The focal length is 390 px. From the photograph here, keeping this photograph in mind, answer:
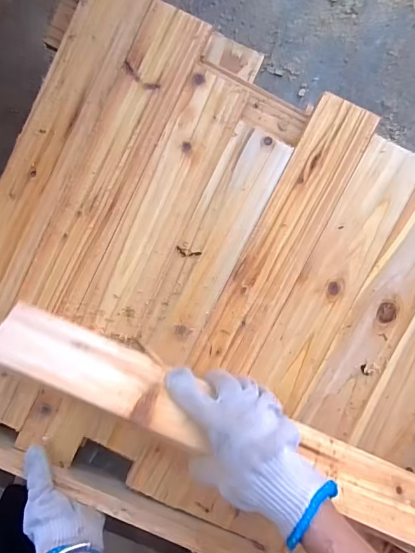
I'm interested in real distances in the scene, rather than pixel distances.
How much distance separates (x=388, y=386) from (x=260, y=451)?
0.712ft

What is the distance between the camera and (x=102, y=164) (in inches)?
16.84

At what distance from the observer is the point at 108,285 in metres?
0.450

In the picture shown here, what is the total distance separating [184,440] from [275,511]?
0.104 meters

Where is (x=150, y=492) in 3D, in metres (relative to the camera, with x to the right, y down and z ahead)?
(-0.071, 0.264, 0.491)

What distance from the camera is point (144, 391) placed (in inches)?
16.42

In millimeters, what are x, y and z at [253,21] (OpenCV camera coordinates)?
(82, -455, 671)

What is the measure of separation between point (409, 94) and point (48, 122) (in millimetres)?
642

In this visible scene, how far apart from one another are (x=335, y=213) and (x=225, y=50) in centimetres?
23.6

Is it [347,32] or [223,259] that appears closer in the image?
[223,259]

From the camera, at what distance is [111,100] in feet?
1.367

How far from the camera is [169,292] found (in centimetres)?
45.6

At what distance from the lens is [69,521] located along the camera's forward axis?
42.4 cm

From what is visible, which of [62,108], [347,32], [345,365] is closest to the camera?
[62,108]

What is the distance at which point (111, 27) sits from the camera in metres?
0.403

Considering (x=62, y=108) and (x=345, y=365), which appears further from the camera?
(x=345, y=365)

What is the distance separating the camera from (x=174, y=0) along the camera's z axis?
26.04 inches

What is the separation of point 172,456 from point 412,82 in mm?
743

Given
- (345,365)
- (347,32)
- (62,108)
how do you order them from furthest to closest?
(347,32) → (345,365) → (62,108)

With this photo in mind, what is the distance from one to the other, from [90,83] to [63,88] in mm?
31

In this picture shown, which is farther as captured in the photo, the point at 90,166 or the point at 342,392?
the point at 342,392

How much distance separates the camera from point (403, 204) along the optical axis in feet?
1.504

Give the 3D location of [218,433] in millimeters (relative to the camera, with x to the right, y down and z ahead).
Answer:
(10, 149, 382)
